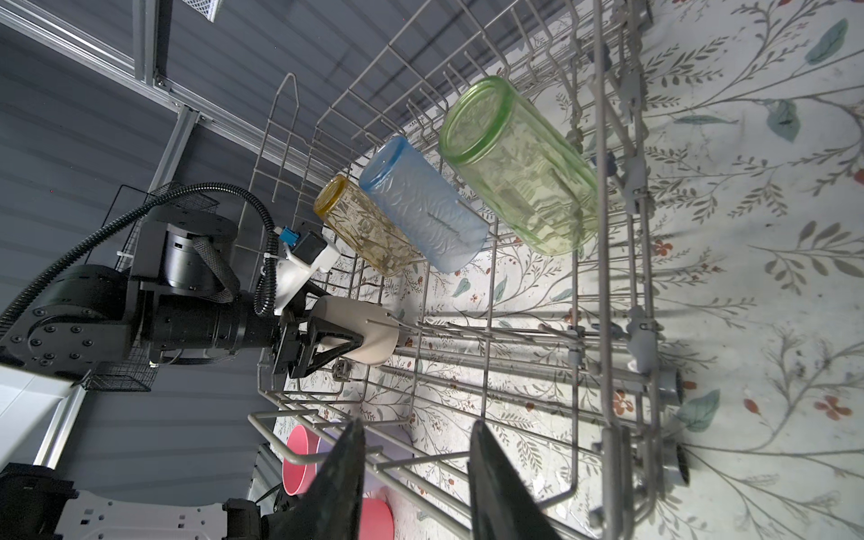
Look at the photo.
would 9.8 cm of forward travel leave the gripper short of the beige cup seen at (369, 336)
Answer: Yes.
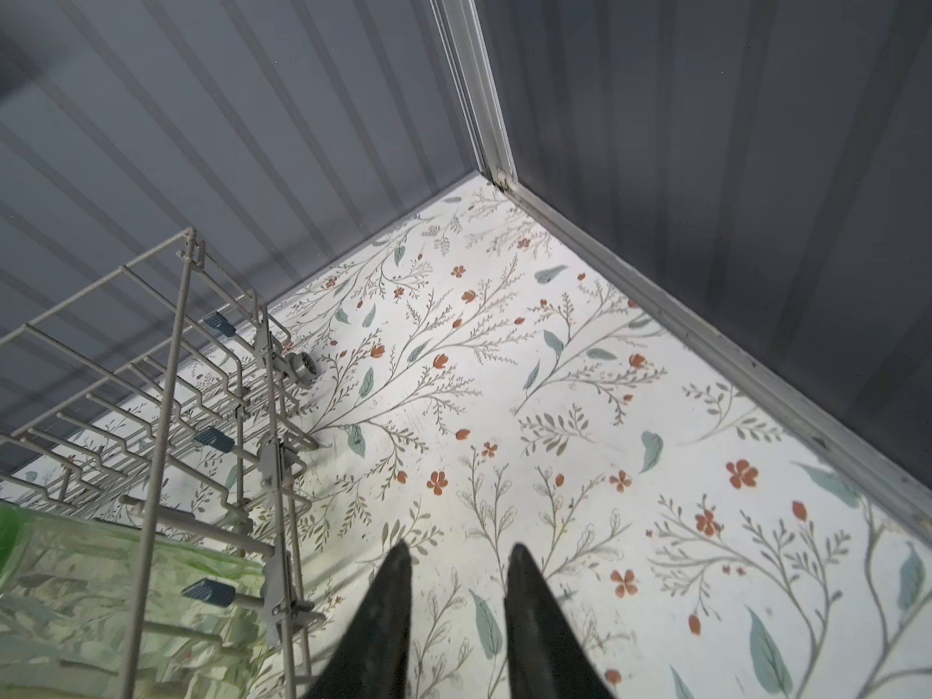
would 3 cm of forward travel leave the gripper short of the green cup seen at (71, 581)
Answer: Yes.
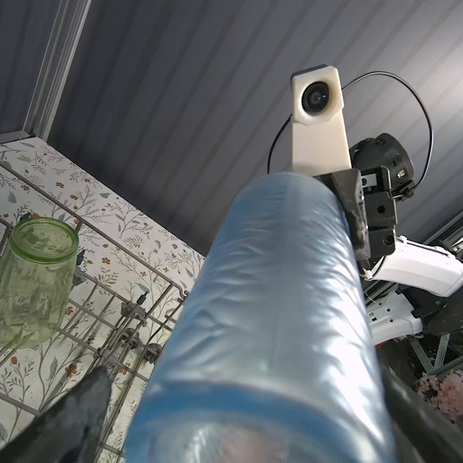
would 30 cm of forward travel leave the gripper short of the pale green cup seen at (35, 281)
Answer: No.
